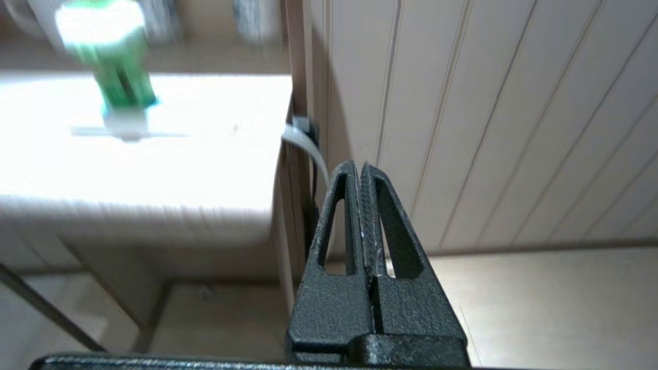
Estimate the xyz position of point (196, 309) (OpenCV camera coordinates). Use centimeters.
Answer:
(-41.3, 38.2, 101.6)

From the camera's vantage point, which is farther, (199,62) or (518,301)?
(518,301)

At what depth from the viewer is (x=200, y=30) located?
0.53m

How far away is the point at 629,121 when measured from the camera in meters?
0.68

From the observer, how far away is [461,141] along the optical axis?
740mm

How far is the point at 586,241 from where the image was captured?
0.99 metres

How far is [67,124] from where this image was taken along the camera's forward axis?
336mm

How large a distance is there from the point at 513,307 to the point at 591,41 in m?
0.77

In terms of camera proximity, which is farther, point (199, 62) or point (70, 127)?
point (199, 62)

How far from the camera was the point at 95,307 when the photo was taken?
39.65 inches

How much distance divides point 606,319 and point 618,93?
71.6cm

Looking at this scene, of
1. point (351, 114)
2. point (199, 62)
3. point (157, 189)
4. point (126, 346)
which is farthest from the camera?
point (126, 346)

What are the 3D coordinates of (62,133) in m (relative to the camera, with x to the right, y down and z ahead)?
(-0.264, -0.051, 0.324)

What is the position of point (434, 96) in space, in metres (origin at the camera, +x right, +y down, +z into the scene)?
(0.206, -0.177, 0.659)

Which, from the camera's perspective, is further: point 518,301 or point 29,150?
point 518,301

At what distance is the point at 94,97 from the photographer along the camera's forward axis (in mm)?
381

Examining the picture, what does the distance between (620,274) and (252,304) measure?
1.19 m

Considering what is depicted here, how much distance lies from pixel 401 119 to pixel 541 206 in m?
0.49

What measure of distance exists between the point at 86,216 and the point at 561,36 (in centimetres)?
73.4

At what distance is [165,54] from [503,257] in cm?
113.8

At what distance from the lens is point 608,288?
3.413 feet

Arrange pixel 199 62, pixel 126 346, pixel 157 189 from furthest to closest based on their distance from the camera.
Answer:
pixel 126 346 → pixel 199 62 → pixel 157 189

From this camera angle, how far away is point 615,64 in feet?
1.98
